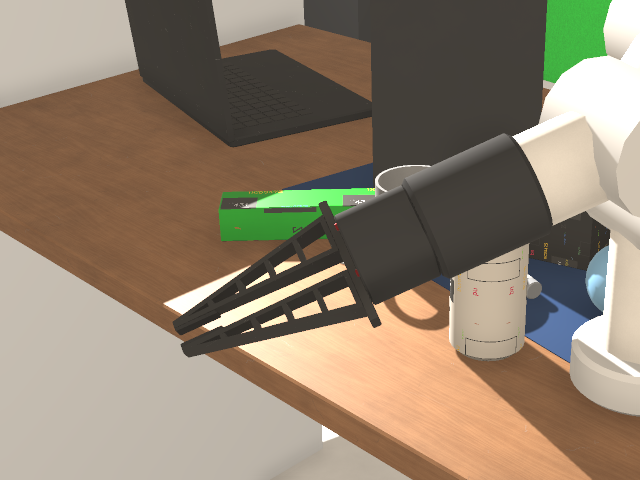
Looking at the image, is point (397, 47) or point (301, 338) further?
point (397, 47)

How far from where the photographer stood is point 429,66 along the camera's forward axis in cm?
116.9

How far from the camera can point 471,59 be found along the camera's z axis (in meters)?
1.161

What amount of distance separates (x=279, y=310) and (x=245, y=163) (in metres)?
0.636

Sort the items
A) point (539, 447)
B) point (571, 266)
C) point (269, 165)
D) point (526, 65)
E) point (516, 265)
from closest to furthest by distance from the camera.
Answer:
1. point (539, 447)
2. point (516, 265)
3. point (571, 266)
4. point (526, 65)
5. point (269, 165)

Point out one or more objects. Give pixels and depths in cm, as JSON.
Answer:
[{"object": "laptop", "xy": [252, 79], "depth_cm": 159.0}]

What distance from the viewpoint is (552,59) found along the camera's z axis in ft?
13.868

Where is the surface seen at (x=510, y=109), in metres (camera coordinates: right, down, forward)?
(0.198, -0.136, 1.180)

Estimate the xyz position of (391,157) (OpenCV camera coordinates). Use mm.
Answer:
(77, -89, 1219)

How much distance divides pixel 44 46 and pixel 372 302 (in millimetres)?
990

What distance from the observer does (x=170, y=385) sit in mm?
1936

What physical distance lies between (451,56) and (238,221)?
0.905ft

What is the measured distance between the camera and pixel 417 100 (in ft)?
3.894

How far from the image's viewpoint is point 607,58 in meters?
0.739

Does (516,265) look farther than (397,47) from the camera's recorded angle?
No

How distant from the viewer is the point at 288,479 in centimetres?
219.1

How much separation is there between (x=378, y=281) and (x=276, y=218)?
1.474 ft

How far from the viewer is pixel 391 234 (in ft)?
2.289
